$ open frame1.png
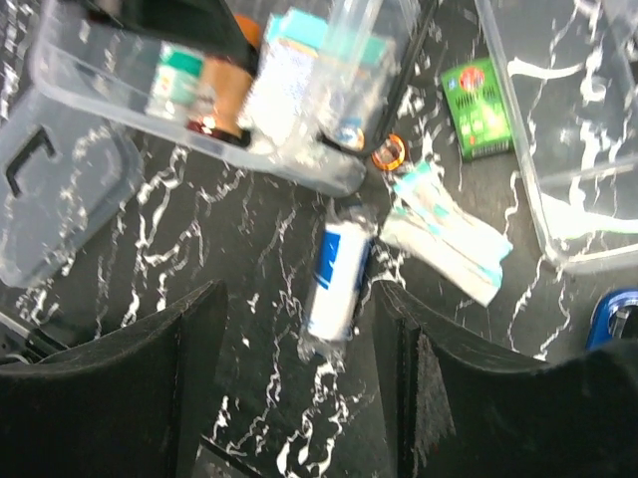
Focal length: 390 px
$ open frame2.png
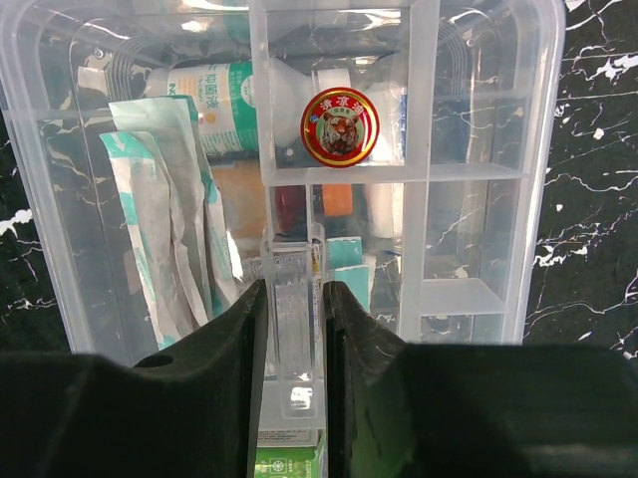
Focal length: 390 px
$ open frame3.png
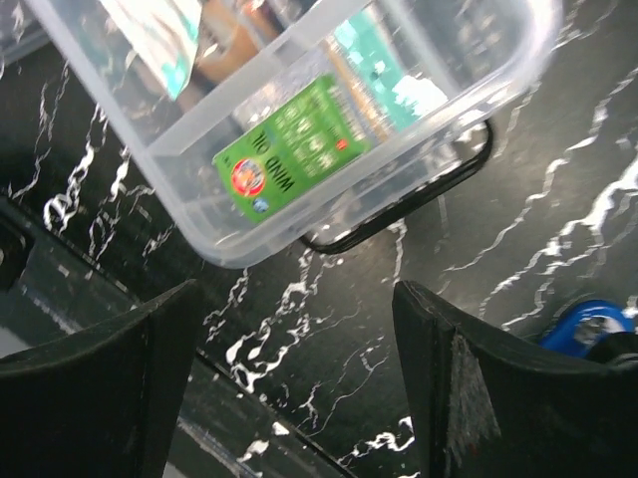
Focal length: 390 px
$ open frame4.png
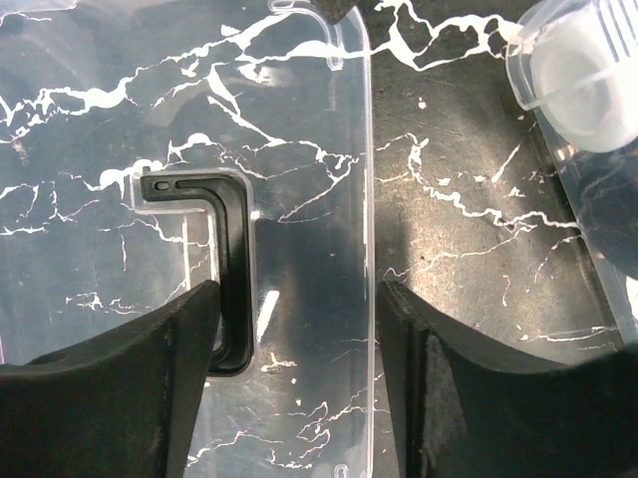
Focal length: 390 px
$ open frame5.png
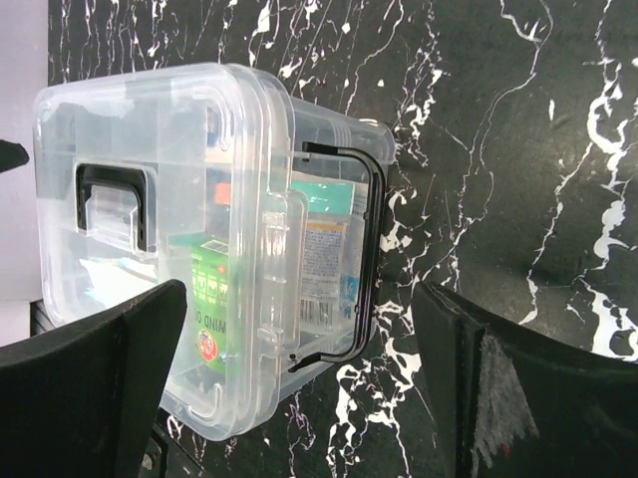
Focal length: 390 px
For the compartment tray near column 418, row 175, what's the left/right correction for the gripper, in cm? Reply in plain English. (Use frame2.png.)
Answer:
Measured sideways from the fingers, the position of the compartment tray near column 418, row 175 is 4.1cm to the right.
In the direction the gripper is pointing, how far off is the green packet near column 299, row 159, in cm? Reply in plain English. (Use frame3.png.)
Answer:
Along where the gripper points, the separation between its tips and the green packet near column 299, row 159 is 3.8cm.
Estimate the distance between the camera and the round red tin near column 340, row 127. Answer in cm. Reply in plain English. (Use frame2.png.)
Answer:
From where the picture was taken, the round red tin near column 340, row 127 is about 12.7cm away.
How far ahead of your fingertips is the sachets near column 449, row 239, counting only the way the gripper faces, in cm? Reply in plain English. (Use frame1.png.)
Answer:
The along-axis distance from the fingertips to the sachets near column 449, row 239 works out to 8.7cm.
